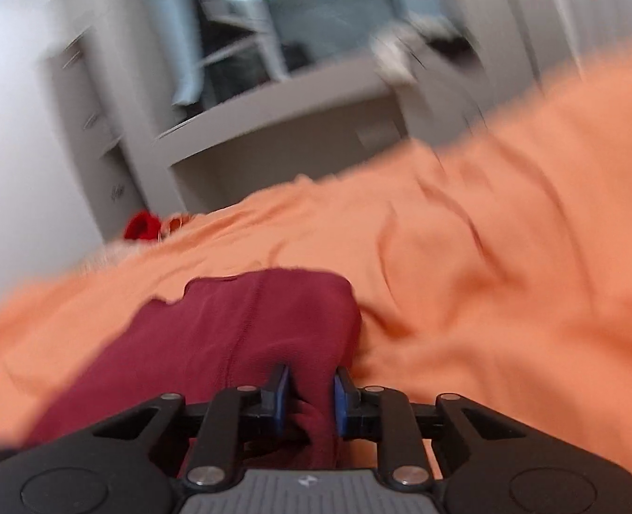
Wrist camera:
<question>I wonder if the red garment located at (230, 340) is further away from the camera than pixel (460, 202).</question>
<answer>No</answer>
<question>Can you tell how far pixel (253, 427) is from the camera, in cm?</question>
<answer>8.6 centimeters</answer>
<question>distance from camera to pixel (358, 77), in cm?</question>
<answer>154.3 centimeters</answer>
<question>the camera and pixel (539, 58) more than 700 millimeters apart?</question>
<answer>Yes</answer>
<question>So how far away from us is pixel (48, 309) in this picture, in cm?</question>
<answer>59.8 centimeters</answer>
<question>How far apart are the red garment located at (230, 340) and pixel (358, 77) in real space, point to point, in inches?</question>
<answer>65.9 inches</answer>
